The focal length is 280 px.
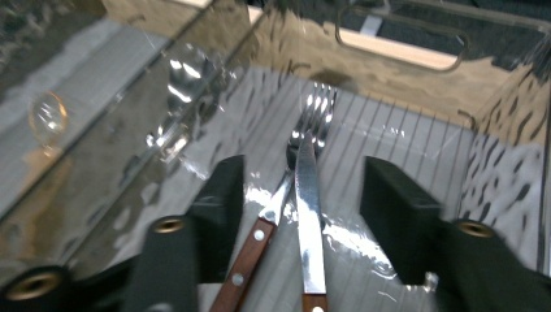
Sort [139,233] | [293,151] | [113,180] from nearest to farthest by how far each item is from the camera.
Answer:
[139,233] → [113,180] → [293,151]

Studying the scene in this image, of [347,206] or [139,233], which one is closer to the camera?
[139,233]

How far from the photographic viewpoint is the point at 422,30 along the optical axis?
0.178 m

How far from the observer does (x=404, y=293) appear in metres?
0.158

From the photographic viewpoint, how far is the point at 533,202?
4.36 inches

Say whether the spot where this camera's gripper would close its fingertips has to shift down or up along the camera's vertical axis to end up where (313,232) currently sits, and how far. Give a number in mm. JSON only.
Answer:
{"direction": "down", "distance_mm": 40}

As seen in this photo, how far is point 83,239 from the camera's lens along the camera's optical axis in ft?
0.358

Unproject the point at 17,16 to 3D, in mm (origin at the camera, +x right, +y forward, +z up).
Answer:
(-216, 237, 117)

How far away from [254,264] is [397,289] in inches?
3.24

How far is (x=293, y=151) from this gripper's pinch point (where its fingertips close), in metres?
0.093

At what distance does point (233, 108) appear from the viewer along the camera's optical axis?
17.8 cm

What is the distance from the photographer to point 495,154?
16.0 cm

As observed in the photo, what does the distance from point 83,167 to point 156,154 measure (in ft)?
0.134

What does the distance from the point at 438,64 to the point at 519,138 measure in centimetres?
7.4

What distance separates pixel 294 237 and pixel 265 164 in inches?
2.16

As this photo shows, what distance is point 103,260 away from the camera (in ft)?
0.396

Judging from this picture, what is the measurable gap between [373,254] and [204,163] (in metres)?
0.115

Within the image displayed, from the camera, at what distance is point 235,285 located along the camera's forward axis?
158mm

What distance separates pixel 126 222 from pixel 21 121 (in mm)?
195

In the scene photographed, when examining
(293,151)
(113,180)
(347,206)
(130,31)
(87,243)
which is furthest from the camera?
(130,31)

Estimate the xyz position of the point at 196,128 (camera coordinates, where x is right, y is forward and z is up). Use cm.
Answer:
(-4.2, 15.0, 1.5)

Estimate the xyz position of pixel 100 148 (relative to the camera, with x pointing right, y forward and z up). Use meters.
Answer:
(-0.089, 0.142, 0.004)

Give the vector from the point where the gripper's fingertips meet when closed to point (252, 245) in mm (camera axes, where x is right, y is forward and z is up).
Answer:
(-22, 57, -47)

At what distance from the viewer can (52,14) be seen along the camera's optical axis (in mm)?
258

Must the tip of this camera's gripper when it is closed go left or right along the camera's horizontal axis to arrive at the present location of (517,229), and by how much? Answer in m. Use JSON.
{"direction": "right", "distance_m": 0.089}

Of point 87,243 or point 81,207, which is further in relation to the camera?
point 81,207

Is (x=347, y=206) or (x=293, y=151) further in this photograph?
(x=293, y=151)
